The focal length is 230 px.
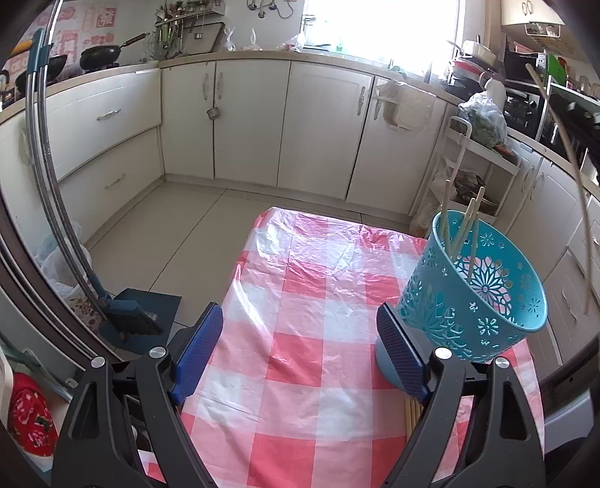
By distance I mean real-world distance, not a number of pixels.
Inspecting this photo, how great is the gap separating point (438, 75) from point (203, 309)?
192.3 cm

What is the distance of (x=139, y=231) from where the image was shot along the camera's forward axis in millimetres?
925

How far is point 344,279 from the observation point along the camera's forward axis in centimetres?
30.9

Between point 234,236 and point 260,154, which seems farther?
point 260,154

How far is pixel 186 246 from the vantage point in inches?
35.59

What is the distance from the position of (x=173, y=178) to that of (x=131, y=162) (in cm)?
35.6

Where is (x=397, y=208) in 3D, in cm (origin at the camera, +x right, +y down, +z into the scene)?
(53.8, -19.4, 116.2)

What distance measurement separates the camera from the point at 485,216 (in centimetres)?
80.8

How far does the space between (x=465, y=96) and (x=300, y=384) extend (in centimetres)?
163.3

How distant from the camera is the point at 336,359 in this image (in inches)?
8.67

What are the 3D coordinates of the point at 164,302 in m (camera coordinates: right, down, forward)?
(-0.453, 0.199, 0.673)

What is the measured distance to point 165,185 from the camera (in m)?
1.240

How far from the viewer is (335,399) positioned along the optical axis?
186mm

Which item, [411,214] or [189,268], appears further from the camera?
[411,214]

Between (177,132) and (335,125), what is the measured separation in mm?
843

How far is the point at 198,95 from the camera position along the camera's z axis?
2.964 feet

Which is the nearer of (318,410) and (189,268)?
(318,410)

